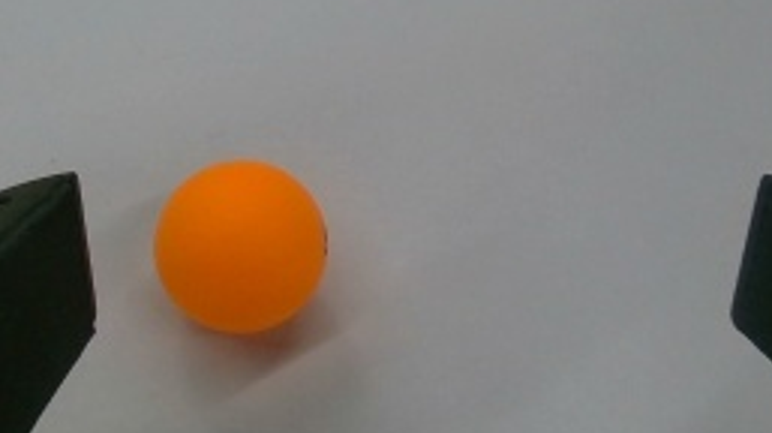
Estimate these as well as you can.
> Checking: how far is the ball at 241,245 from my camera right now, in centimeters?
I'd estimate 14.2 centimeters.
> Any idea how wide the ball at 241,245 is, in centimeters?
I'd put it at 3.9 centimeters.
